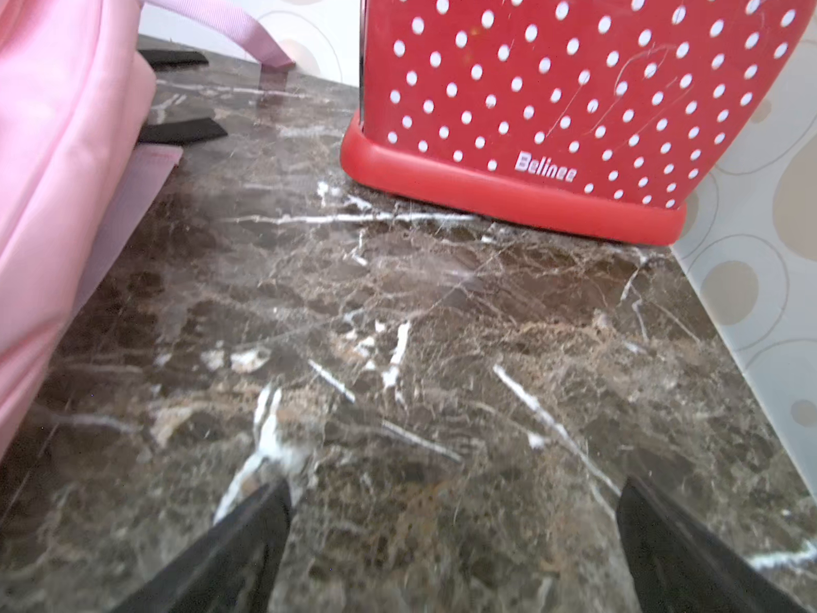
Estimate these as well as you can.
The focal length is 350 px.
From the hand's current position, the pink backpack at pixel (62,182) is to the left.
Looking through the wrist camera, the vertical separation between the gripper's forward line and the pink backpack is 2.7 inches up.
